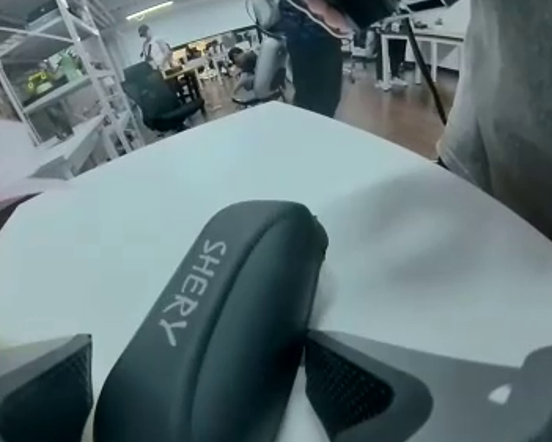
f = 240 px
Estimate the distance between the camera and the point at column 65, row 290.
15.7 cm.
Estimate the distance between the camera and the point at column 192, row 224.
21.1 cm.
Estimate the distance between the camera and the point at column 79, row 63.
107.6 cm.
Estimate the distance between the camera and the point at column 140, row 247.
19.4 cm.
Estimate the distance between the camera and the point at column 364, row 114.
263.1 cm.
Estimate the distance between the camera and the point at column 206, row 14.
394.5 cm.
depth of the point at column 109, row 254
19.0 cm.
